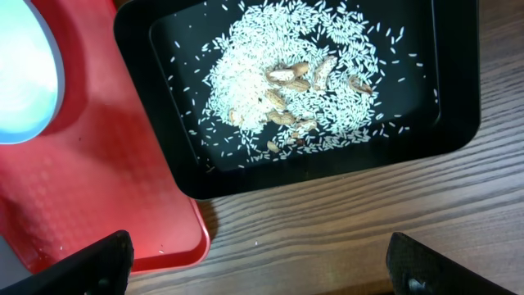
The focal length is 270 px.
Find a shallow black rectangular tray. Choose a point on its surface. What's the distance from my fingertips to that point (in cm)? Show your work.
Where the fingertips would meet: at (258, 244), depth ~ 9.5 cm
Shallow black rectangular tray: at (426, 123), depth ~ 24.7 cm
Forward = object depth - fingertip depth = 24.7 - 9.5 = 15.2 cm
Right of the fingertips ~ 15.6 cm
Down from the fingertips ~ -5.7 cm
Distance = sqrt(forward**2 + right**2 + down**2) = sqrt(15.2**2 + 15.6**2 + (-5.7)**2) = 22.5 cm
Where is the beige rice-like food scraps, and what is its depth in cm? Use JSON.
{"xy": [286, 82], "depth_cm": 24.4}
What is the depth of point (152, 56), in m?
0.26
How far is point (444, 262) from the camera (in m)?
0.07
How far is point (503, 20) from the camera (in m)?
0.21
